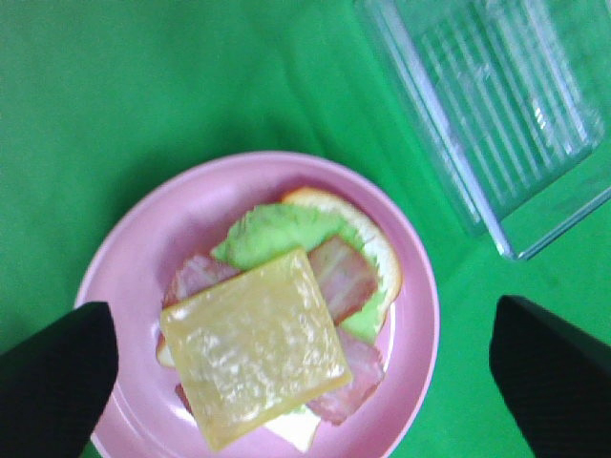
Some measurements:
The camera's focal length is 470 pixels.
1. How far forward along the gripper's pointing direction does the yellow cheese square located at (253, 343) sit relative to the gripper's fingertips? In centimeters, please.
Close to 11.7 cm.
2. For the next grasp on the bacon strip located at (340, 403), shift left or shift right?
Right for the bacon strip located at (340, 403).
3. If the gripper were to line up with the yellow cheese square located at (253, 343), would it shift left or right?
Left, as far as I can tell.
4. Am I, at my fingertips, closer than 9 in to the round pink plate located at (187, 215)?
Yep.
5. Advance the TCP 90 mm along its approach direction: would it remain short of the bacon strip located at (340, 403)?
Yep.
